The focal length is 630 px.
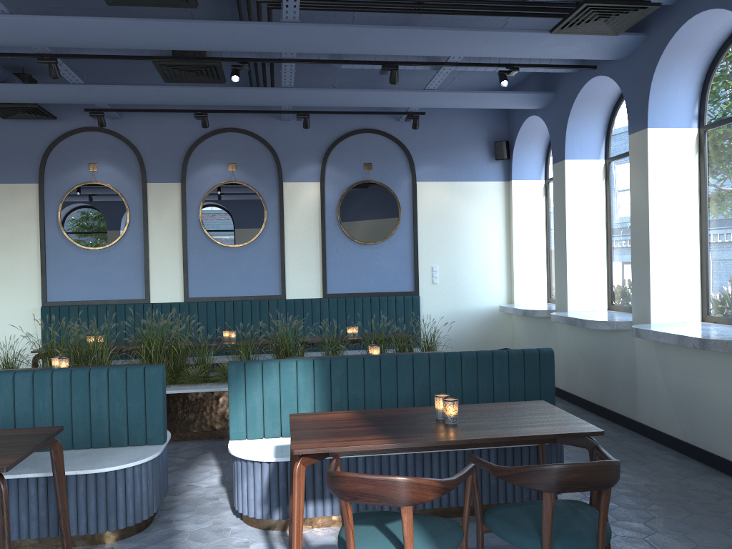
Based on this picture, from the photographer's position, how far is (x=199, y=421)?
227 inches

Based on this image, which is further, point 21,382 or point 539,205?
point 539,205

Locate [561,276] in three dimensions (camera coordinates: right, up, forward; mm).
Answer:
(2210, -20, 7167)

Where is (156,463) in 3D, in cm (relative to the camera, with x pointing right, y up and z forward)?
(-128, -116, 389)

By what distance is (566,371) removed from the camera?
23.3 feet

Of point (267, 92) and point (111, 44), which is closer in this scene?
point (111, 44)

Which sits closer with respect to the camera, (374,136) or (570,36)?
(570,36)

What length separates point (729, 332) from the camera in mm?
4686

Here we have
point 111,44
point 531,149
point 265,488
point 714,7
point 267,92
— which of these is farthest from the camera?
point 531,149

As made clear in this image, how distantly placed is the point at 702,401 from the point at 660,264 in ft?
4.06

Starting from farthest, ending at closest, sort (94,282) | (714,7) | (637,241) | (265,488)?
(94,282), (637,241), (714,7), (265,488)

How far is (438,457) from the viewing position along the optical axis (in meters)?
3.81

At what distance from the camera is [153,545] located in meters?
3.57

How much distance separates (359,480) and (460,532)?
1.93 ft

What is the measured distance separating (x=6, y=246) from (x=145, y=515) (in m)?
5.47

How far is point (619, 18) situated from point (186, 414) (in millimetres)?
4931

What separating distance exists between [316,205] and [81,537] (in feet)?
17.8

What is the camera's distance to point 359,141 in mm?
8434

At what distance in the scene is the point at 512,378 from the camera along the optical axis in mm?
4295

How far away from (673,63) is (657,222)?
1.33 metres

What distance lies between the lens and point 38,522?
3.52 m

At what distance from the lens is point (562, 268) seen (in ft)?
23.4

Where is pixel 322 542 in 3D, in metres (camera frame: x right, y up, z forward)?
(-0.25, -1.51, 3.56)
